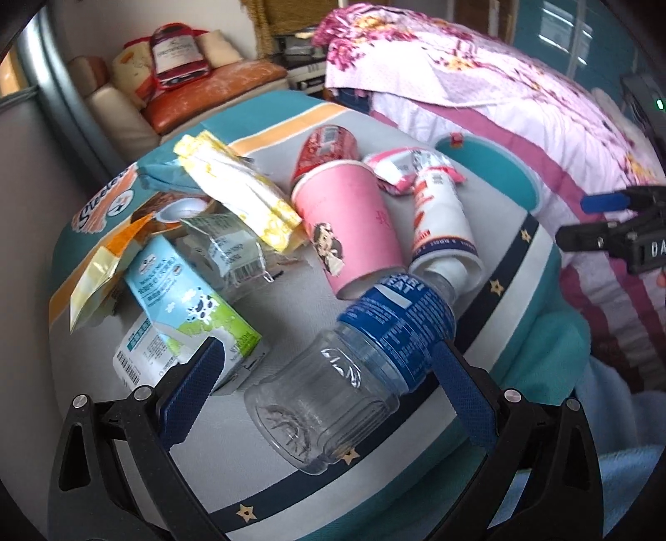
From the look of it, the white paper cup @ (442,219) is 17.0 cm from the camera.
Of the surface at (388,371) and the striped cloth @ (512,267), nearest the camera position is the surface at (388,371).
Going straight from the yellow wrapper @ (242,191) to the surface at (451,436) covers 23.4 cm.
In this image, the depth of the pink paper cup @ (353,224) is roughly 16.2 cm.
The camera's distance to the milk carton @ (186,304) comes out to 14.6 cm.
Comparing the surface at (309,117) and the surface at (451,436), the smaller distance from the camera belongs to the surface at (451,436).
Along the camera's viewing axis, the pink snack wrapper @ (394,170) is 22.4 cm out.
